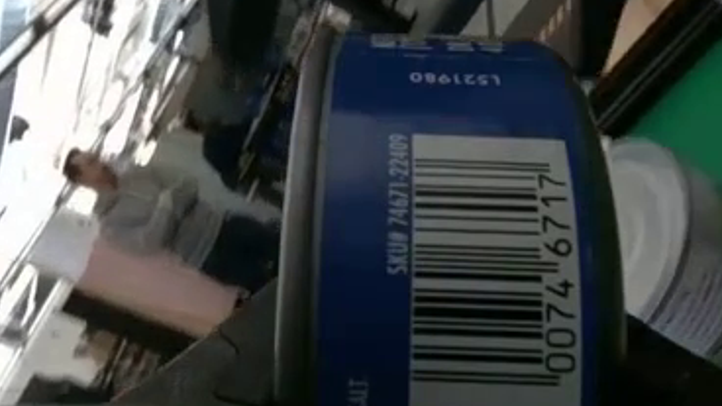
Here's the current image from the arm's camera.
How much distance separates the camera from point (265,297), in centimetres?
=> It's about 8 centimetres away.
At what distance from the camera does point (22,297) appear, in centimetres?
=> 445 centimetres.
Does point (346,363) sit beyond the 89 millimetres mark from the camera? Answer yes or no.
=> No.
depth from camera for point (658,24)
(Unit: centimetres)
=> Roughly 61 centimetres.
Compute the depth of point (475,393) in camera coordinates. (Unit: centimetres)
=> Around 7 centimetres.
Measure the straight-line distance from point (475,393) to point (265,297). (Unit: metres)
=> My estimate is 0.03 metres.
